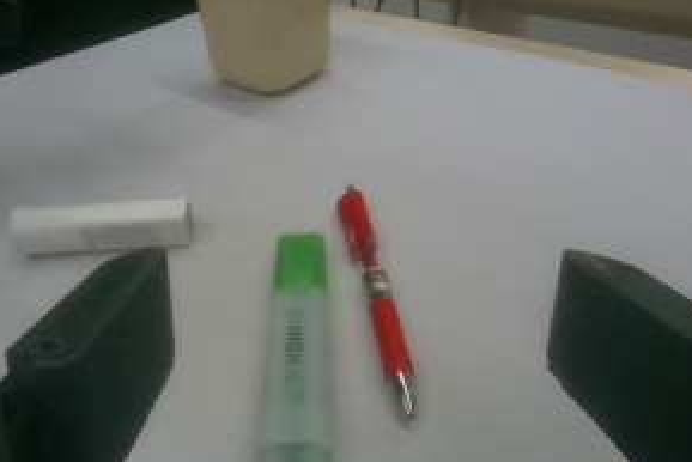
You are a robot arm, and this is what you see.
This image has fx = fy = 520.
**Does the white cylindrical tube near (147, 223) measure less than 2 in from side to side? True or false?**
True.

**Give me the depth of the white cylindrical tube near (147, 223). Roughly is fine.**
10 in.

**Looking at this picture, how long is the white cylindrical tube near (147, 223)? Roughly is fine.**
4 in.

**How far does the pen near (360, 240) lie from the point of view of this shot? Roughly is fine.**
10 in.

